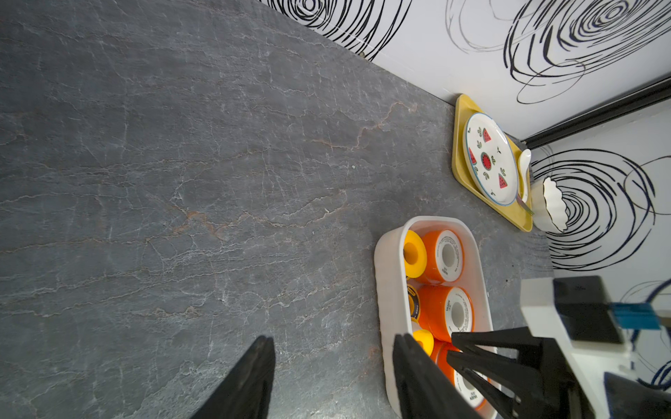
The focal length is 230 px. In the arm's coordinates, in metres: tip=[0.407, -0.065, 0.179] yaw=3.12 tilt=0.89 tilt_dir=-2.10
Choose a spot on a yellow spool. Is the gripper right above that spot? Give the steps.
Yellow spool: pixel (413, 245)
Spot straight below the gripper: (247, 307)
Error right in the image ~ 0.199 m
Error up in the image ~ 0.068 m
Image right, in the arm's axes = (cos(yaw), sin(yaw)) = (cos(3.12), sin(3.12)) = (-1.000, 0.022)
Image up, in the arm's axes = (-sin(yaw), cos(yaw)) = (-0.022, -1.000)
Move = error right * image right + error up * image up = 0.199 * (-1.000, 0.022) + 0.068 * (-0.022, -1.000) = (-0.200, -0.064) m
New position = tip + move = (0.407, -0.065) + (-0.200, -0.064) = (0.207, -0.129) m
Length of the move = sqrt((-0.200)**2 + (-0.064)**2) = 0.210 m
Lined up (within 0.02 m)? 0.210 >= 0.02, so no
